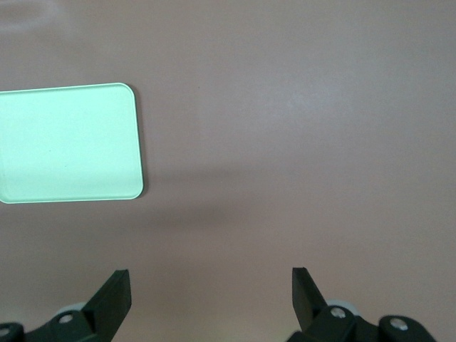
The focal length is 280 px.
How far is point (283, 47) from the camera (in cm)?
57.9
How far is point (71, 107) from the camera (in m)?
0.633
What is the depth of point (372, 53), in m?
0.566
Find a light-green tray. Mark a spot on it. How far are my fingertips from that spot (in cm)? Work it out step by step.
Where the fingertips would meet: at (211, 272), depth ≈ 16.4 cm
Light-green tray: at (70, 142), depth ≈ 64.5 cm
Forward = object depth − fingertip depth = 64.5 − 16.4 = 48.1 cm
Right of the fingertips ≈ -36.5 cm
Down from the fingertips ≈ -13.1 cm
Total distance = √(forward² + right² + down²) = √(48.1² + (-36.5)² + (-13.1)²) = 61.8 cm
